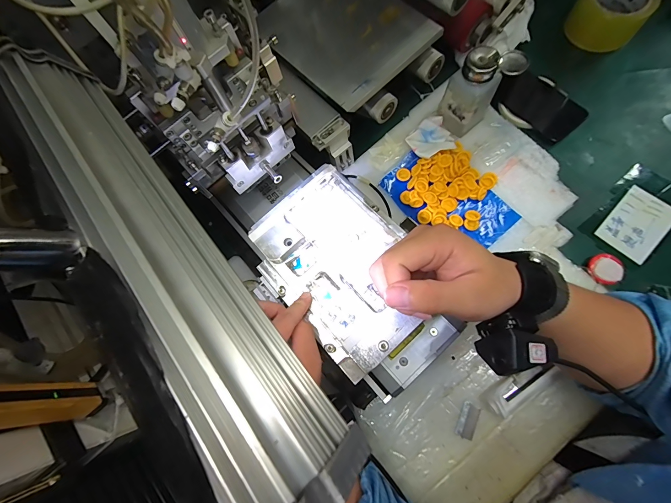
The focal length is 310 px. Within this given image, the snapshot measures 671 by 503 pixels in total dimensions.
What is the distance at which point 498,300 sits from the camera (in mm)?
216

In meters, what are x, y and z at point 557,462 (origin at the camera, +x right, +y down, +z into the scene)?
(0.277, 0.264, 0.383)

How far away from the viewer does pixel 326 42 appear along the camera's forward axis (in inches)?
20.17

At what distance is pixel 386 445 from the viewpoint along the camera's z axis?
1.216 feet

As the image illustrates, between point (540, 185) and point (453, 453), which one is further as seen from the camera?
point (540, 185)

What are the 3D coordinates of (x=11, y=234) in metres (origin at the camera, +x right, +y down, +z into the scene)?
(-0.091, -0.005, 0.086)

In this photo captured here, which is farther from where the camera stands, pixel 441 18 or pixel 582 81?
pixel 582 81

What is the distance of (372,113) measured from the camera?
1.467 feet

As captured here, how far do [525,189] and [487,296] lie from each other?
0.296 meters

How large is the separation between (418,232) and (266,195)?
0.236 metres

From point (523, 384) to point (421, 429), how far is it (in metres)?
0.129

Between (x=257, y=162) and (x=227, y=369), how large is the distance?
9.90 inches

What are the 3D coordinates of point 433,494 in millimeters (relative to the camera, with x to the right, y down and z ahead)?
(112, 280, 352)

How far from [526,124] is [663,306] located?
0.982ft

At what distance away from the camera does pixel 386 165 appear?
0.458m

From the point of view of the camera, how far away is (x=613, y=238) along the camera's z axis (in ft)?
1.363

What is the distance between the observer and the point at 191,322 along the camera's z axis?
89 mm

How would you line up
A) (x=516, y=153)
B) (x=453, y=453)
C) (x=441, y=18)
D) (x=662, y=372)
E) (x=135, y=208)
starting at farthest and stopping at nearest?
(x=516, y=153), (x=441, y=18), (x=453, y=453), (x=662, y=372), (x=135, y=208)

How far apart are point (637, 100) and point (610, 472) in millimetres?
509

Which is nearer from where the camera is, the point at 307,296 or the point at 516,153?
the point at 307,296

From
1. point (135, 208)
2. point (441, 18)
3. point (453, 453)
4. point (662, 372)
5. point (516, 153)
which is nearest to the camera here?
point (135, 208)

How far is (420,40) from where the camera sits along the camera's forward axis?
14.87 inches

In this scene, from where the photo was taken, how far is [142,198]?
11.5cm
